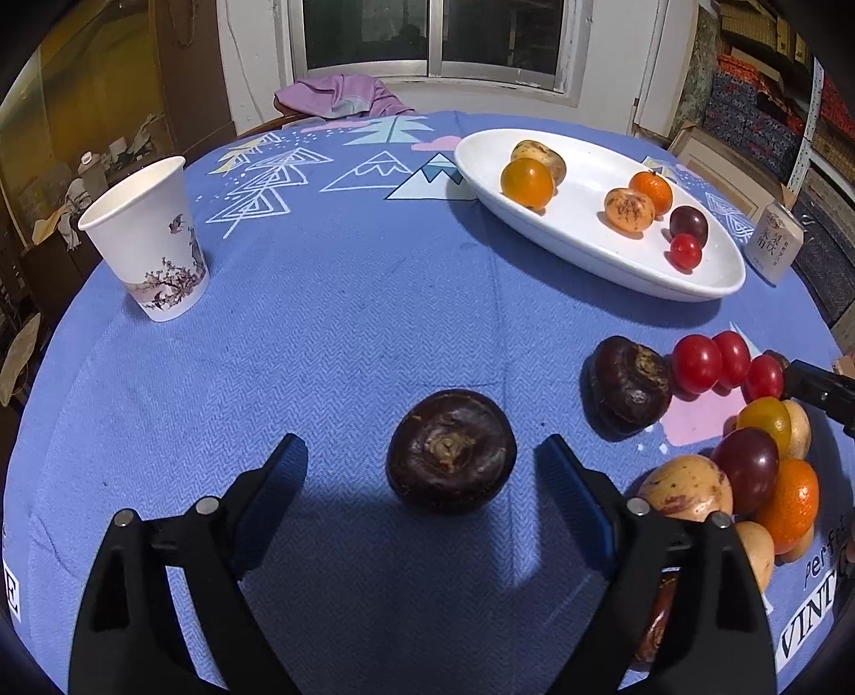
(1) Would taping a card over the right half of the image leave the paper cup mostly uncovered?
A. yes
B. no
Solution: A
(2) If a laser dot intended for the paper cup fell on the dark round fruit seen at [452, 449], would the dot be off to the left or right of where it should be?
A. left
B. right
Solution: B
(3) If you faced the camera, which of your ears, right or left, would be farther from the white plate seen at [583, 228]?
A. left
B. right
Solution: B
